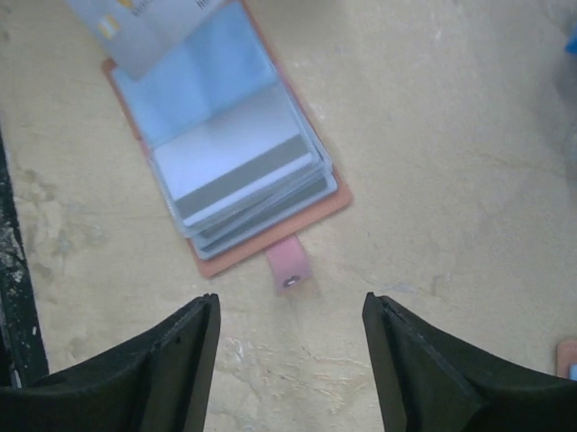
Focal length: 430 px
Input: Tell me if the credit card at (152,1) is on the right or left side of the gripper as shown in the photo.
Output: Left.
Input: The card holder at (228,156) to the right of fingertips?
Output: No.
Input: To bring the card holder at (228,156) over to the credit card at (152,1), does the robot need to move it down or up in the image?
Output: Up.
